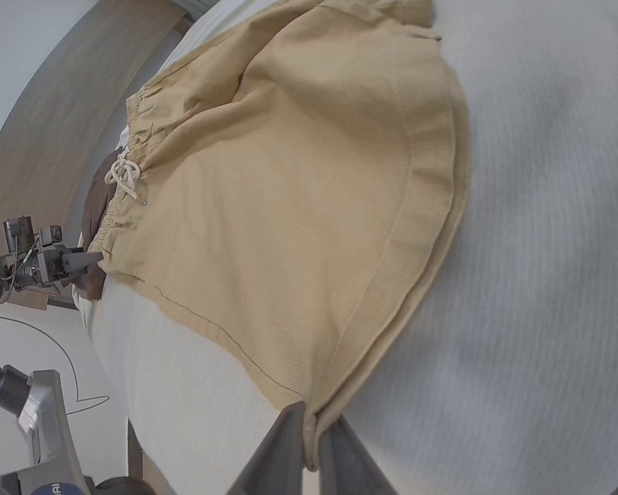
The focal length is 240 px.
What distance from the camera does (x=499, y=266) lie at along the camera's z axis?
0.073 meters

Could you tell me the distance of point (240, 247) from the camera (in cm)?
14.5

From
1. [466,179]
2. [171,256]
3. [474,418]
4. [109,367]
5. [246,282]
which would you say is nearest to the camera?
[474,418]

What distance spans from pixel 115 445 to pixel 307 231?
5.282ft

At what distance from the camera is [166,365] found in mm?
180

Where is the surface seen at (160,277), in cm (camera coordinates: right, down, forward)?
(-13.9, 2.5, 20.6)

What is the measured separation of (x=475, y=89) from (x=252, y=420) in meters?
0.206

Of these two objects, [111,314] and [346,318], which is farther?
[111,314]

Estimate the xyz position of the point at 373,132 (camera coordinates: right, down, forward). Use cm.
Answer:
(2.9, -5.3, 10.5)

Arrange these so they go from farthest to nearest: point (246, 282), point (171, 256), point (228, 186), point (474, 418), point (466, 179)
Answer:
1. point (171, 256)
2. point (228, 186)
3. point (246, 282)
4. point (466, 179)
5. point (474, 418)

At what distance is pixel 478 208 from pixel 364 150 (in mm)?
57

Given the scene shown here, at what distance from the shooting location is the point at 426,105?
8.3 cm

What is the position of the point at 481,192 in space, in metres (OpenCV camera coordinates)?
(0.066, -0.023, 0.083)

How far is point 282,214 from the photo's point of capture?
0.134 metres

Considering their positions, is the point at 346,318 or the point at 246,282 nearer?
the point at 346,318

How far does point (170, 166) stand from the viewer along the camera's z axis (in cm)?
26.4

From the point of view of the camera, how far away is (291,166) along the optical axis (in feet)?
0.467

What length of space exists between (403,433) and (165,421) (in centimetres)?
20.4

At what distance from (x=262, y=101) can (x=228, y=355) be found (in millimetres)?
179

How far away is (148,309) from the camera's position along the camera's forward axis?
227 millimetres

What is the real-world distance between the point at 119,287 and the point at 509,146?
1.471 ft

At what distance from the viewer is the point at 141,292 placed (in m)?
0.230

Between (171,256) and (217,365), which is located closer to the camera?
(217,365)
